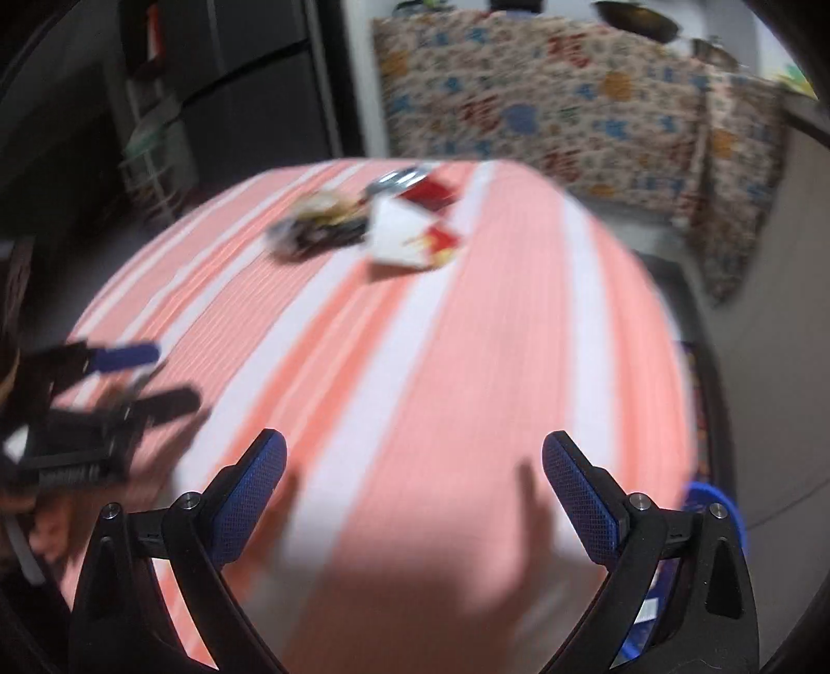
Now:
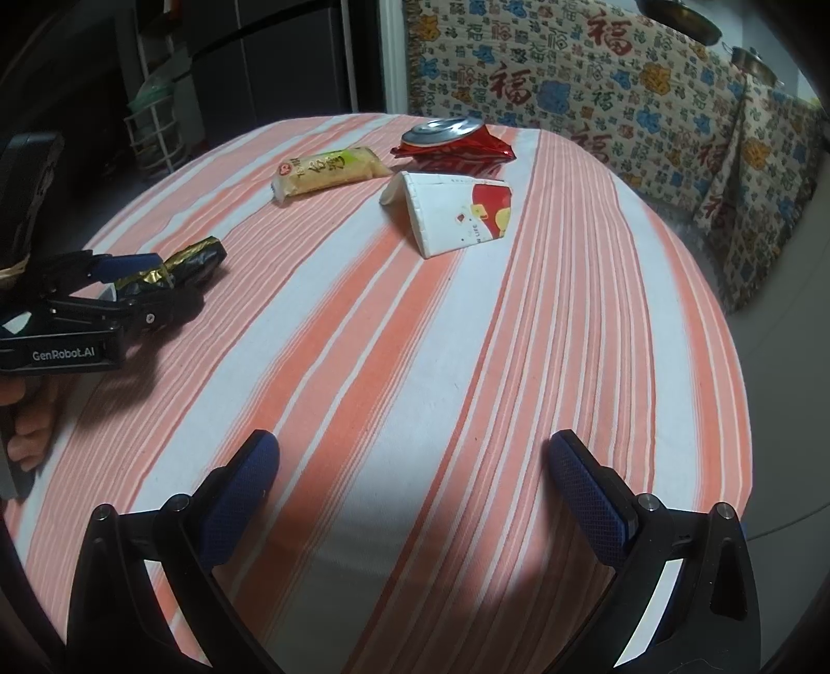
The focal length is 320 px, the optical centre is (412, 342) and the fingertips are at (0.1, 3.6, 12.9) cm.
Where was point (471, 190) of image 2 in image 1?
[425, 231]
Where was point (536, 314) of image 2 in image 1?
[470, 332]
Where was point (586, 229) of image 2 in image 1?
[527, 253]
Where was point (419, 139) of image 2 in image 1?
[380, 191]
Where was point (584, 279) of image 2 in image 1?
[519, 299]
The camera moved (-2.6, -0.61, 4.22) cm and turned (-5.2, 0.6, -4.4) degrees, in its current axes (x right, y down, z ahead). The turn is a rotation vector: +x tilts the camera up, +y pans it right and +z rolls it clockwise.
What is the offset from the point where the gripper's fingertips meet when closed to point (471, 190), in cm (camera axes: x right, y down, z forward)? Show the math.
Match in image 1: (425, 231)
Lens distortion: too large to triangulate
Depth by eye ~ 17.2 cm
Right of the camera ~ 3.5 cm
Down from the camera ~ -9.0 cm
From the fingertips = (right, down, depth) - fingertips = (3.5, -9.0, 17.2) - (0.1, 3.6, 12.9) = (3.4, -12.6, 4.3) cm
If I closed now, would that point be between the fingertips? no
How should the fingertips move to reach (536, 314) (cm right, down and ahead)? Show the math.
Match in image 1: (470, 332)
Lens distortion: too large to triangulate
Depth by eye ~ 14.3 cm
Right of the camera ~ 5.9 cm
Down from the camera ~ -1.3 cm
From the fingertips = (right, down, depth) - fingertips = (5.9, -1.3, 14.3) - (0.1, 3.6, 12.9) = (5.8, -4.9, 1.4) cm
If I closed now, would that point be between the fingertips? no
